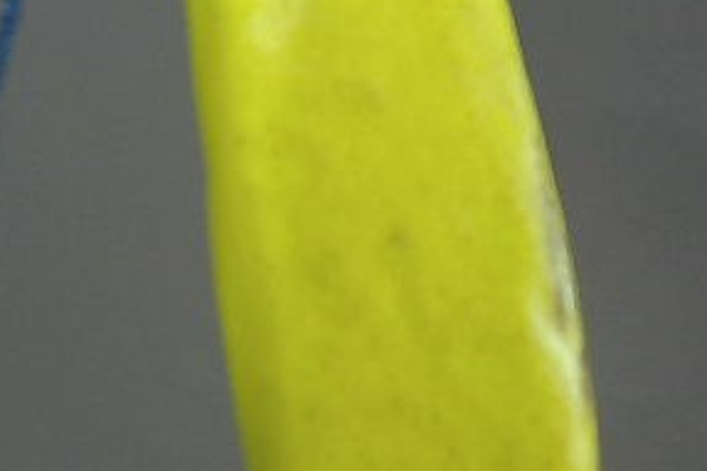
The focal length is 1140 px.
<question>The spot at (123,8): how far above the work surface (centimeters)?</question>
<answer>0.0 centimetres</answer>
